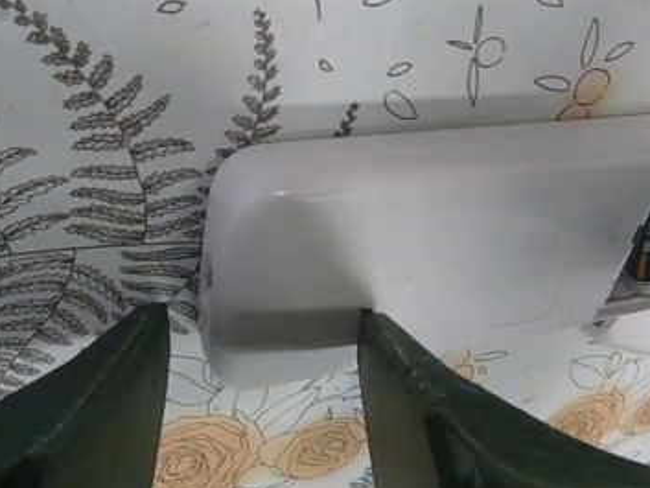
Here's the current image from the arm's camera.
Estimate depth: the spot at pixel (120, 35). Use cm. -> 11.3
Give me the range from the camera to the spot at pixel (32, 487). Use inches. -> 2.6
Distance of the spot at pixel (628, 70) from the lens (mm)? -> 165
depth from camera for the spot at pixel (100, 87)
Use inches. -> 4.6
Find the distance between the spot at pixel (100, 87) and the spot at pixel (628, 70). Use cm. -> 11.6
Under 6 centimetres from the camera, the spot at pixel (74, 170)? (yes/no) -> No
